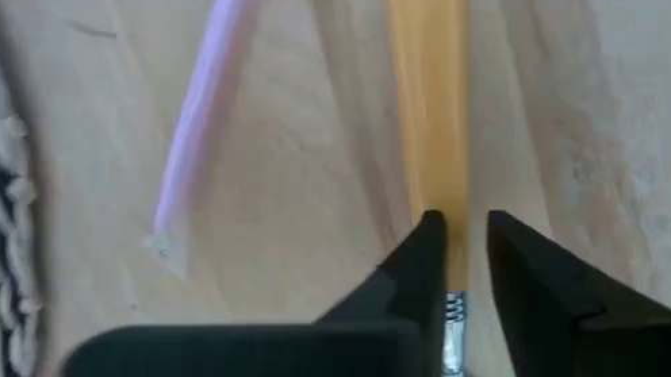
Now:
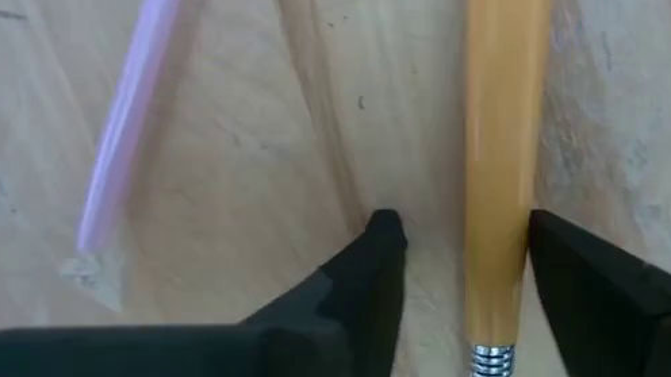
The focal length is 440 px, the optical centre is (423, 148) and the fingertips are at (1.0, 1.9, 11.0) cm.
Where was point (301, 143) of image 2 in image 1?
[334, 145]
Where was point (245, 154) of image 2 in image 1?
[287, 154]
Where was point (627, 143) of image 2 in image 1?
[637, 158]
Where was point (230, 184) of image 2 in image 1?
[276, 178]
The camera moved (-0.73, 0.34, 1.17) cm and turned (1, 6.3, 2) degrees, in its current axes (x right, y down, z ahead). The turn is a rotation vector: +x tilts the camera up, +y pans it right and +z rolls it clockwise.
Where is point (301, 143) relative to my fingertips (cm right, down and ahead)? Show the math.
In image 1: (334, 145)
Lens distortion: small
With the camera's turn undone = (334, 145) rotated by (-1, -6.3, -2) degrees = (282, 157)
Shift in x = 282 - 301 = -19 px
Pixels from centre = 282 - 423 = -141 px
Depth = (focal length × move right - pixels from centre × move ahead) / shift = (440 × (-0.73) - (-141) × 1.17) / (-19) = (-321.2 - (-164.97)) / (-19) = -156.23 / (-19) = 8.2 cm
Right of the camera = (x - centre x) × depth / focal length = (301 - 423) × 8.2 / 440 = -2.3 cm
Down from the camera = (y - centre y) × depth / focal length = (143 - 148) × 8.2 / 440 = -0.1 cm
From the fingertips = (right, down, depth) - fingertips = (-2.3, -0.1, 8.2) - (1.0, 1.9, 11.0) = (-3.3, -2.0, -2.8) cm
Between the fingers? no
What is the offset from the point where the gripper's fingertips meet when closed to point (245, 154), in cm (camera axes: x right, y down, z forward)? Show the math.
In image 1: (287, 154)
Lens distortion: small
With the camera's turn undone = (287, 154) rotated by (-1, -6.3, -2) degrees = (232, 168)
Shift in y = 168 - 154 = 14 px
Pixels from centre = 168 - 148 = 20 px
Depth = (focal length × move down - pixels from centre × move ahead) / shift = (440 × 0.34 - 20 × 1.17) / 14 = (149.6 - 23.4) / 14 = 126.2 / 14 = 9.0 cm
Right of the camera = (x - centre x) × depth / focal length = (245 - 423) × 9.0 / 440 = -3.6 cm
Down from the camera = (y - centre y) × depth / focal length = (154 - 148) × 9.0 / 440 = 0.1 cm
From the fingertips = (right, down, depth) - fingertips = (-3.6, 0.1, 9.0) - (1.0, 1.9, 11.0) = (-4.6, -1.8, -2.0) cm
Between the fingers? no
